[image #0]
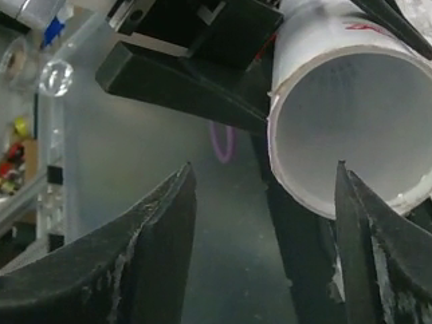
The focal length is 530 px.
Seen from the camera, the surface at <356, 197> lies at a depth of 11.5 centimeters.
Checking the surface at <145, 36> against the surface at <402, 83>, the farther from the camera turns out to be the surface at <145, 36>.
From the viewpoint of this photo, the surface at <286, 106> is 19.1 centimeters away.
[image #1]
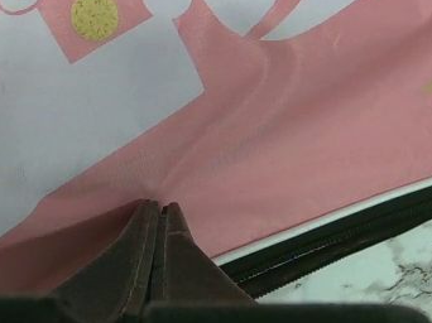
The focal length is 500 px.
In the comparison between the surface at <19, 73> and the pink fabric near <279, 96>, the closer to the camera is the surface at <19, 73>.
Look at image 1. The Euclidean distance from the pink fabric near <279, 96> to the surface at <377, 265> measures 8.5 centimeters.
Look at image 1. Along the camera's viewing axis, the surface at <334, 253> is 18.9 centimeters out.
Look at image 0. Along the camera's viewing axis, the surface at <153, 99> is 22.9 centimeters out.
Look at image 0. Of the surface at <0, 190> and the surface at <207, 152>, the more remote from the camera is the surface at <0, 190>.
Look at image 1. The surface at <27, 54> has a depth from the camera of 13.5 centimeters.
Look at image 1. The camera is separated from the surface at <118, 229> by 15.2 centimeters.
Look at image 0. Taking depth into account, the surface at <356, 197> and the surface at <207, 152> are 51.3 centimeters apart.
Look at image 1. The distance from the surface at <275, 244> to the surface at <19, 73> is 10.2 centimeters.
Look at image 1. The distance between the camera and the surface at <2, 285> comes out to 14.1 centimeters.
